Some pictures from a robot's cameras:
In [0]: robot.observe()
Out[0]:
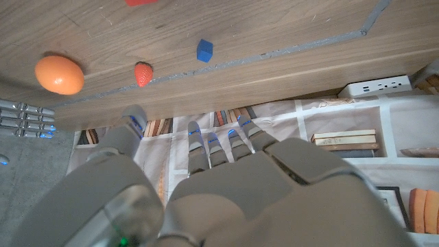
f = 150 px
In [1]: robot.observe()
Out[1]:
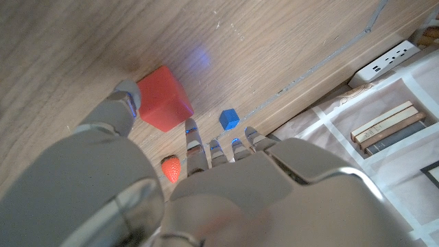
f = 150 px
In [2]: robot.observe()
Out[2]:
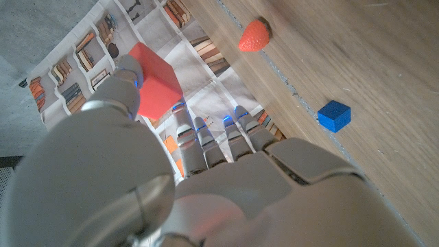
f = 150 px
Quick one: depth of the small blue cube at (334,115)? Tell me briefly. Maybe 0.195 m.
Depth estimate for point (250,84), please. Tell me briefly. 0.512 m or so.
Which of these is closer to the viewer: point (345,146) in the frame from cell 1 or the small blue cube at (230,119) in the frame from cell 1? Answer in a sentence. It's the small blue cube at (230,119) in the frame from cell 1.
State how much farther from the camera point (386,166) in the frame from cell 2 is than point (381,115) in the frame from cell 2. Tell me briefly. About 0.039 m further away.
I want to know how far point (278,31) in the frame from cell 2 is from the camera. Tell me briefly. Around 0.220 m.
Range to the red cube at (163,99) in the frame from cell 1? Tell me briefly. Roughly 0.140 m.
